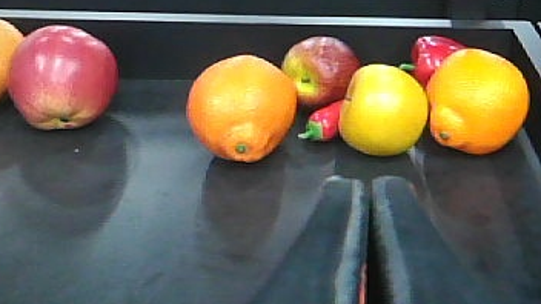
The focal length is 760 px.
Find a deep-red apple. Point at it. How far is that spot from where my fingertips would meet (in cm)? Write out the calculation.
Where the fingertips would meet: at (367, 237), depth ≈ 12.0 cm
Deep-red apple: at (63, 80), depth ≈ 68.5 cm
Forward = object depth - fingertip depth = 68.5 - 12.0 = 56.5 cm
Right of the fingertips ≈ -27.1 cm
Down from the fingertips ≈ -0.1 cm
Total distance = √(forward² + right² + down²) = √(56.5² + (-27.1)² + (-0.1)²) = 62.7 cm
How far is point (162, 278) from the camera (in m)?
0.532
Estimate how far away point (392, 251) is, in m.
0.093
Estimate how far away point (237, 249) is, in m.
0.565
